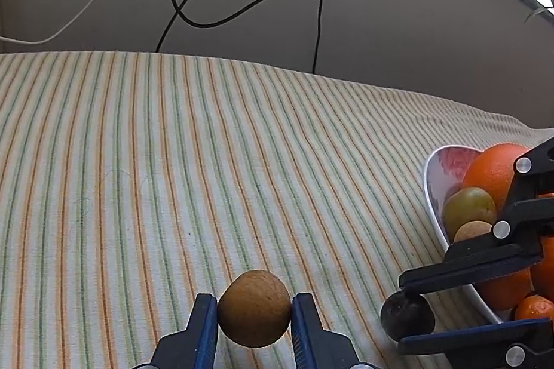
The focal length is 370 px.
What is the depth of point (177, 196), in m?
0.181
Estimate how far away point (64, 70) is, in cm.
22.7
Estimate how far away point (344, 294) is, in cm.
16.8
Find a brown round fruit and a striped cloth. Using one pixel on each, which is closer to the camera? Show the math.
Brown round fruit: pixel (256, 303), depth ≈ 11.7 cm
Striped cloth: pixel (44, 219), depth ≈ 15.0 cm
Comparison: 11.7 < 15.0
Closer: brown round fruit
